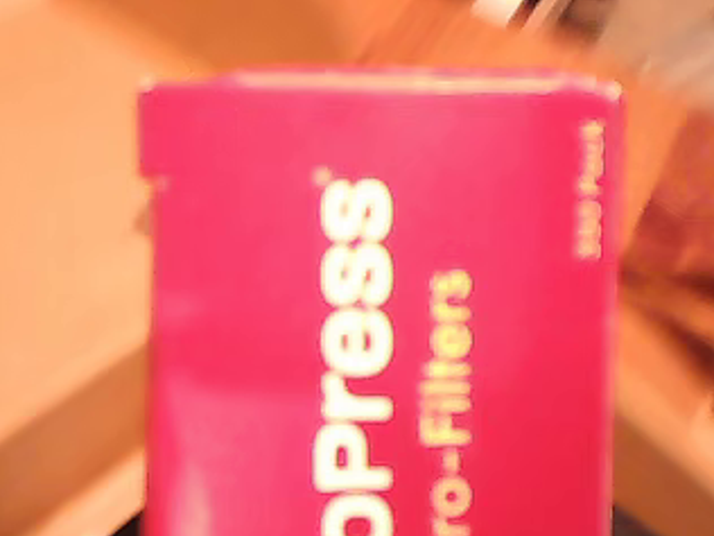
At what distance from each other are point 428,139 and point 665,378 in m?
0.36

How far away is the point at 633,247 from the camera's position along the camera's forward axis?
454 mm

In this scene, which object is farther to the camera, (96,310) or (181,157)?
(96,310)

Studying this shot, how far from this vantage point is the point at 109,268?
40.0cm

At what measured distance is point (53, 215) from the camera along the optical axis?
415 mm

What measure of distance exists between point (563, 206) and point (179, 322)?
0.03 m

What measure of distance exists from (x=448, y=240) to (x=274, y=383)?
17 mm

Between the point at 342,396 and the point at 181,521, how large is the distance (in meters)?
0.01

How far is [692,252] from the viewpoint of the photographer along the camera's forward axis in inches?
18.01

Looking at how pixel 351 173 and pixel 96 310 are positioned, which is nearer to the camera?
pixel 351 173

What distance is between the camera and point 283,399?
0.08 meters

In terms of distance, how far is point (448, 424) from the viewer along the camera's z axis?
0.08 metres

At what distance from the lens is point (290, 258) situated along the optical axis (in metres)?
0.08

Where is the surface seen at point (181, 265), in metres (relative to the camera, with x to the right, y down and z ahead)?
(-0.013, 0.000, 0.078)

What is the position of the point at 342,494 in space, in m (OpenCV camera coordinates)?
(-0.001, 0.017, 0.079)

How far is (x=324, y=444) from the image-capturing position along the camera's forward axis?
78mm

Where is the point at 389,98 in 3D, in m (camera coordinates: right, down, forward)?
(0.003, -0.013, 0.079)

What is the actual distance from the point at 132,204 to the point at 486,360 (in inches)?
14.23

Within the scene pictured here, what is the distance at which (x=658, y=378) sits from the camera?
1.345ft
